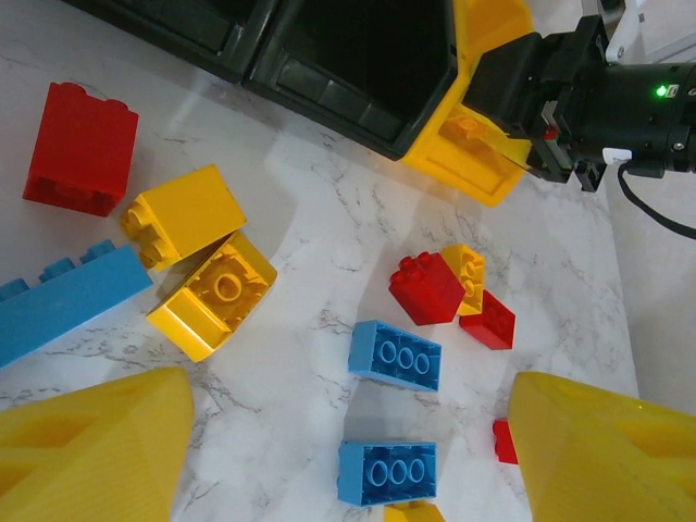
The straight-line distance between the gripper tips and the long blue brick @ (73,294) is 114 millimetres.
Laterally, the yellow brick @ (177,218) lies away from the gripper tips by 75 millimetres to the left.
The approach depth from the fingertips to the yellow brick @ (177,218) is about 97 millimetres.
